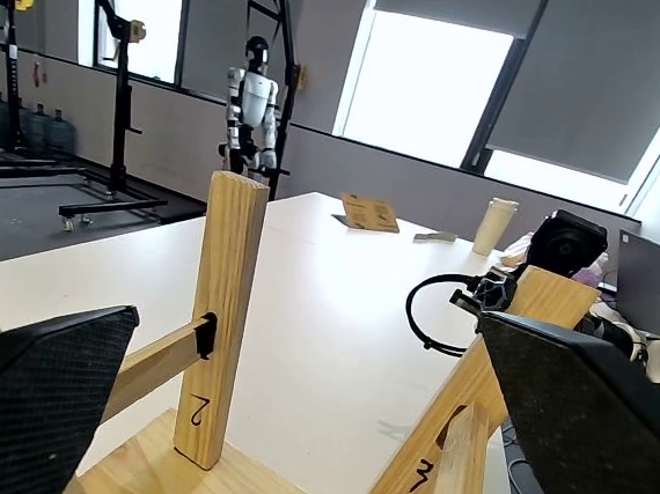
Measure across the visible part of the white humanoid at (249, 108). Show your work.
Real size ≈ 29.3 cm
Edges: (227, 108), (275, 108)
Size in the image = 275 − 227 = 48 px
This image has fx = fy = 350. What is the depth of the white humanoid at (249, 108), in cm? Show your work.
Distance from the camera = focal length × real size ÷ size in the image = 350 × 29.3 ÷ 48 = 213.6 cm
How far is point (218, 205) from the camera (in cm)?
18.0
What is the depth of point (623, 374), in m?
0.06
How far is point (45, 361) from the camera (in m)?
0.07
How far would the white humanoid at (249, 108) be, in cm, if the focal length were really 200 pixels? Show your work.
Distance from the camera = focal length × real size ÷ size in the image = 200 × 29.3 ÷ 48 = 122.1 cm
